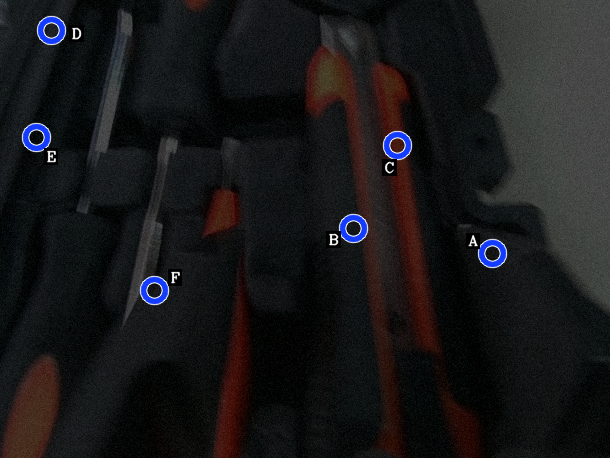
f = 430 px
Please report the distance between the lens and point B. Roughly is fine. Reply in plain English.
Depth: 0.10 m.
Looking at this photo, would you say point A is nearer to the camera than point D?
yes
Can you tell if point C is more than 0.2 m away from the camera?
no
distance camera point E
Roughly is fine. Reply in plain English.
I'd say 0.13 m.
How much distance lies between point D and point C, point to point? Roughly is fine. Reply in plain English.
They're about 0.13 m apart.
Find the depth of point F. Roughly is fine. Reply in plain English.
0.08 m from the camera.
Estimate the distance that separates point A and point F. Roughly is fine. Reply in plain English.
Roughly 0.07 m in a straight line.
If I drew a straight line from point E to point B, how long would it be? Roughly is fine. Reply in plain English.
Close to 0.11 m.
